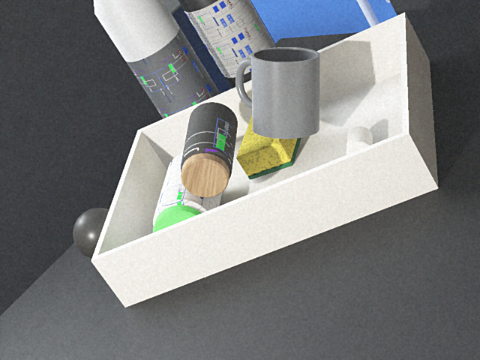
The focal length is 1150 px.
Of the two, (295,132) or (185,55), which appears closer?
(295,132)

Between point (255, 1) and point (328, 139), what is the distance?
3134mm

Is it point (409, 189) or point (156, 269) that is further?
point (156, 269)

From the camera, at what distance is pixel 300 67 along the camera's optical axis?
4.432 feet

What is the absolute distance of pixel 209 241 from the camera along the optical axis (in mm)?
1295

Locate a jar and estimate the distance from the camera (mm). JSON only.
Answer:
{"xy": [208, 149], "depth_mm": 1334}

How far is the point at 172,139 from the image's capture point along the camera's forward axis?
1.572 meters

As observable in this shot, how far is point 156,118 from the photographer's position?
81.42 inches

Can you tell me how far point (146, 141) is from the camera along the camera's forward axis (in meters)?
1.574

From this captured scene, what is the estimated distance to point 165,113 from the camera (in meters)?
1.604

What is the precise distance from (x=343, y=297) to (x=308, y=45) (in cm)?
64.7

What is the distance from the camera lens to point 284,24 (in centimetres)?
414.0

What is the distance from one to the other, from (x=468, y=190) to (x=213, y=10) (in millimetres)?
546

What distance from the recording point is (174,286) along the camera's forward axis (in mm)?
1336

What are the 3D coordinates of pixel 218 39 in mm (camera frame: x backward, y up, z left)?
(-1618, 198, 30)

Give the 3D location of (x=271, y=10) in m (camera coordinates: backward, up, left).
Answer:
(-4.322, 0.637, -0.117)

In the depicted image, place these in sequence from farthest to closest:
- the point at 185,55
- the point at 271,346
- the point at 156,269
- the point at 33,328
the point at 185,55 → the point at 33,328 → the point at 156,269 → the point at 271,346

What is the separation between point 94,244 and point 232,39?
0.368 metres
